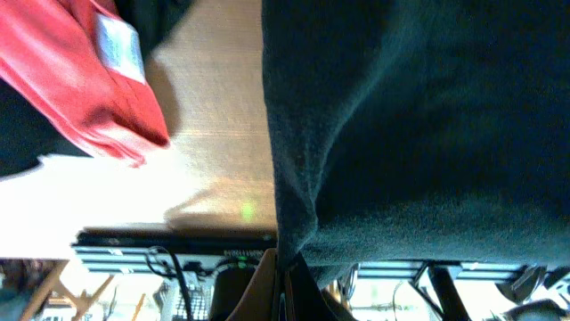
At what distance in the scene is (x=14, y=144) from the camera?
205 mm

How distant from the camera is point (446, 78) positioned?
18.4 centimetres

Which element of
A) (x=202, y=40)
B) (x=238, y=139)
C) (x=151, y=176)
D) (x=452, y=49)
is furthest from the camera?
(x=151, y=176)

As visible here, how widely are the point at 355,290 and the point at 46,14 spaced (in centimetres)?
40.6

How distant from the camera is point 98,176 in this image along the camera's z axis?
287 mm

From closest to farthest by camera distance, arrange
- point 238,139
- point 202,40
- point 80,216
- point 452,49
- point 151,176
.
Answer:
point 452,49
point 202,40
point 238,139
point 151,176
point 80,216

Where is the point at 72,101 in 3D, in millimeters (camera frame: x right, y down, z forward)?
(-142, -40, 191)

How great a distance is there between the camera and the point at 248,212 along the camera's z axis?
0.321 m

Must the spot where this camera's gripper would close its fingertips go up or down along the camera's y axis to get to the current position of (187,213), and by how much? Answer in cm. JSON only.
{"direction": "down", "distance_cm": 2.5}

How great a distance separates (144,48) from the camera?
0.199m

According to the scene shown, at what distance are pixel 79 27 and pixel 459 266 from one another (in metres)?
0.443

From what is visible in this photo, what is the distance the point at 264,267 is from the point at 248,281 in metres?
0.256

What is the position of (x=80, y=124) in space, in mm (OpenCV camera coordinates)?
(-141, -25, 197)

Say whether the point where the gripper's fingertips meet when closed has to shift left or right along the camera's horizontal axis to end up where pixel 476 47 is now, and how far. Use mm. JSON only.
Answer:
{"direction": "right", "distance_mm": 121}

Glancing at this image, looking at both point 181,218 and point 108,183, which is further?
point 181,218

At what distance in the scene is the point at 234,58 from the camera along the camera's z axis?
213 mm

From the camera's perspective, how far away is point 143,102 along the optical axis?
226mm

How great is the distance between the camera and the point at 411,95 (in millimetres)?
184

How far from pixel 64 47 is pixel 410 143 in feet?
0.739

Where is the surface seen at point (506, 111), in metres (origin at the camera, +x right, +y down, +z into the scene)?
(0.147, -0.033, 0.191)

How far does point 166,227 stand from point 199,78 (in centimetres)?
19.6

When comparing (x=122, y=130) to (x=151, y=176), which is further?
(x=151, y=176)

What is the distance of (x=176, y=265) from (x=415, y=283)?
0.996 feet

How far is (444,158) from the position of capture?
0.189 m

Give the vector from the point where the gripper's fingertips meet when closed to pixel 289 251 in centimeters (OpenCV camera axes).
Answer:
(0.2, -0.6, -0.7)

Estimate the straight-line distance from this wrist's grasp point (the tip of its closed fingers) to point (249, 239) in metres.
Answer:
0.267

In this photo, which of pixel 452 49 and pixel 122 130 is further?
pixel 122 130
